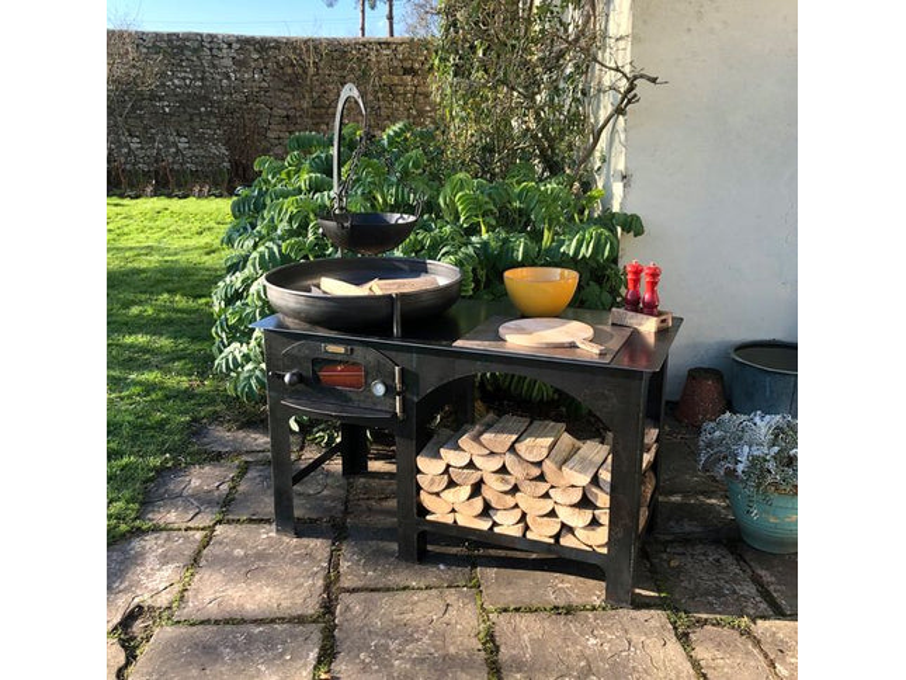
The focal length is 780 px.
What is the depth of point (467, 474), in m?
2.656
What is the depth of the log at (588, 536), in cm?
252.0
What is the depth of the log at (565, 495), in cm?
253.9
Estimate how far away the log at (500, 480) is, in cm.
262.9
